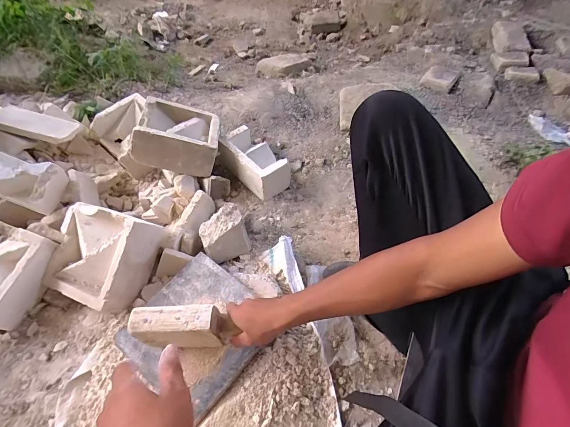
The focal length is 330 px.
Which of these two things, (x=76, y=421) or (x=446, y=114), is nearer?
(x=76, y=421)

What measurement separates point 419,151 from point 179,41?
182.7 cm

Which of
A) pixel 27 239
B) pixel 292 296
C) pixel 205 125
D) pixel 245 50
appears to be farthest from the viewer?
pixel 245 50

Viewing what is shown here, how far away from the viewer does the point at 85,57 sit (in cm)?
130.7

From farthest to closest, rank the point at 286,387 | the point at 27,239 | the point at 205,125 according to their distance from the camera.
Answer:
the point at 205,125 → the point at 27,239 → the point at 286,387

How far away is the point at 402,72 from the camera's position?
4.319ft

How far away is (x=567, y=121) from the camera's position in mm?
1067

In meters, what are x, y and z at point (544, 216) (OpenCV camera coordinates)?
(0.214, 0.003, 0.260)

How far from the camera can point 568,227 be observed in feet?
0.813

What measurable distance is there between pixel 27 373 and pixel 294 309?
0.603 metres

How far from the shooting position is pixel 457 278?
35.1cm

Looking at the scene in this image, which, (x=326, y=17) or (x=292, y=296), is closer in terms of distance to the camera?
(x=292, y=296)

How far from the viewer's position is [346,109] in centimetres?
105.0

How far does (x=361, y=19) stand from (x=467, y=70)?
0.900 metres

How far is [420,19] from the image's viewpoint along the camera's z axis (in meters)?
1.589

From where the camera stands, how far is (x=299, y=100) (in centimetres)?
119.4

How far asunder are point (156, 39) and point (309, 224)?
1562 millimetres

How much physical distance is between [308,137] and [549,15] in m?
1.439

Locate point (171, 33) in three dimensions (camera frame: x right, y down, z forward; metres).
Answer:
(-0.630, -1.003, 1.906)

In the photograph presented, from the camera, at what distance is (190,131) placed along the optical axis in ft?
2.923

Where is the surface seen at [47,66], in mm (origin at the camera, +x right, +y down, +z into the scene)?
(-854, -529, 1250)

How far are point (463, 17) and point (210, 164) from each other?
1.458 metres

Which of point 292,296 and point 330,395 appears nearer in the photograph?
point 292,296
